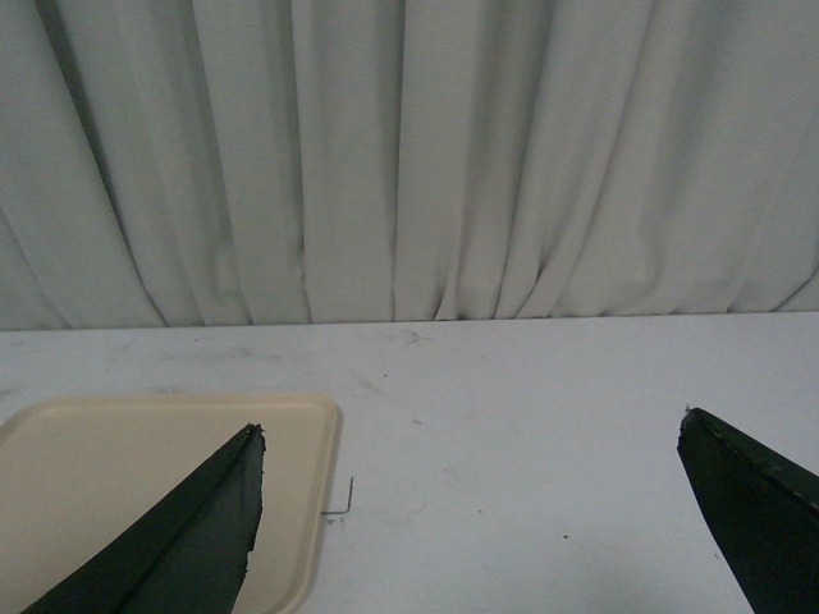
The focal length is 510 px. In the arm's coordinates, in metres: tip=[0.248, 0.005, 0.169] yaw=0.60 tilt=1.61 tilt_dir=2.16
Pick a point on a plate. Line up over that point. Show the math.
Plate: pixel (128, 473)
Where the gripper would land: below the picture
Gap right in the picture ≈ -0.246 m
Gap up in the picture ≈ 0.232 m
Picture right, in the arm's axes = (cos(yaw), sin(yaw)) = (cos(0.60), sin(0.60)) = (0.825, 0.565)
Picture up, in the arm's axes = (-sin(yaw), cos(yaw)) = (-0.565, 0.825)
Move = gap right × picture right + gap up × picture up = -0.246 × (0.825, 0.565) + 0.232 × (-0.565, 0.825) = (-0.334, 0.052) m
Target = tip + move = (0.248, 0.005) + (-0.334, 0.052) = (-0.086, 0.057) m
Distance to move = √((-0.334)² + 0.052²) = 0.338 m
Already lined up (within 0.02 m)? 0.338 ≥ 0.02, so no
